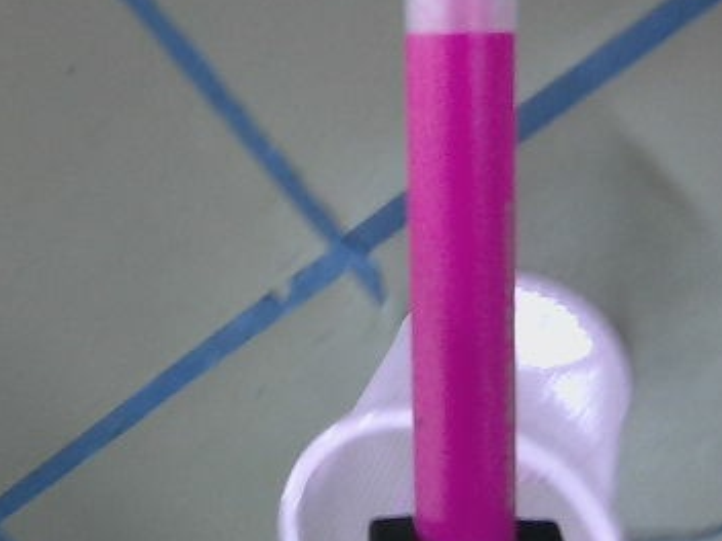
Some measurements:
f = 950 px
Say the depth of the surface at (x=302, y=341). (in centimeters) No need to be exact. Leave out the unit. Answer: 35
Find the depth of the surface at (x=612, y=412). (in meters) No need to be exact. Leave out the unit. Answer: 0.29
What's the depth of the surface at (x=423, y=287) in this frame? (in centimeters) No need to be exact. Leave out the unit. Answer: 13
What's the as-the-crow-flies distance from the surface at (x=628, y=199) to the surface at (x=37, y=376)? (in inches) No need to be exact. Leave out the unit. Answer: 10
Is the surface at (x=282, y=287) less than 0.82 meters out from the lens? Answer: yes
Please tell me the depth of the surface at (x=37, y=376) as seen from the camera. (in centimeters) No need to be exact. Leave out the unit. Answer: 40
